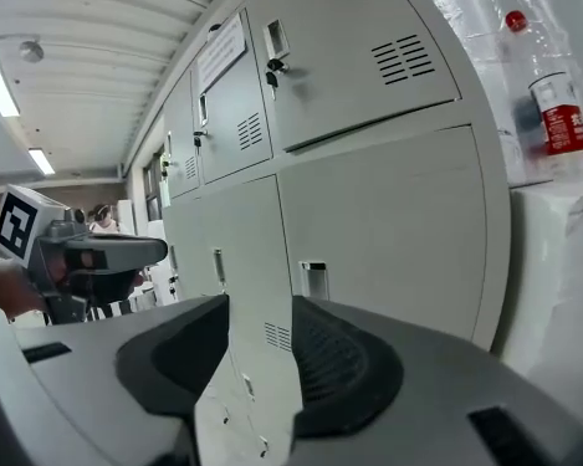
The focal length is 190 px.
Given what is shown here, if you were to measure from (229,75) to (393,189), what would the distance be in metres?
0.437

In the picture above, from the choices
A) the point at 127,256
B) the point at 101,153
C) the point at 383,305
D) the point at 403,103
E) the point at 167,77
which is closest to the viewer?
the point at 127,256

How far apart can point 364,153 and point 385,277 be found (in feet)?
0.529

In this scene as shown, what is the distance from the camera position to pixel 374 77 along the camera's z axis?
19.1cm

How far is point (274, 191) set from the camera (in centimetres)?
33.5

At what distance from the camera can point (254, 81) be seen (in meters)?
0.302

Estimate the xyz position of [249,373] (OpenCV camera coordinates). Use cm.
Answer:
(-11.6, 45.0, 52.9)

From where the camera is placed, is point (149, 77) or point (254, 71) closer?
point (254, 71)

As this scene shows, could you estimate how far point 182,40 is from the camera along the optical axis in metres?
0.949

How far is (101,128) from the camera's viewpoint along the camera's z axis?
164.7cm

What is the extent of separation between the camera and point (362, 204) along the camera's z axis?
0.790ft

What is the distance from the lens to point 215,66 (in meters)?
0.355

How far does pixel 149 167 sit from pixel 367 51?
4.151m

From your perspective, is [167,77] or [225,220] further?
[167,77]

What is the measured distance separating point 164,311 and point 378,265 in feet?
0.792

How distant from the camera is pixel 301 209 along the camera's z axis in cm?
29.8

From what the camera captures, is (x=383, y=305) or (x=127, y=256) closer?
(x=127, y=256)

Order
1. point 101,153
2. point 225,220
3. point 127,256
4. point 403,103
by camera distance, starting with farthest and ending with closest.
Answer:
point 101,153 > point 225,220 > point 403,103 > point 127,256

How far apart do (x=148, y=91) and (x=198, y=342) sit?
106.03 inches

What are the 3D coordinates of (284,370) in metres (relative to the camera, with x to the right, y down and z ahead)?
(-0.007, 0.341, 0.423)

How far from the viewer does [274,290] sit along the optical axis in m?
0.385

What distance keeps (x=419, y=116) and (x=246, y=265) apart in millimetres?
405

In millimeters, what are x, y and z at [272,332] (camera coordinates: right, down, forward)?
(-37, 229, 415)
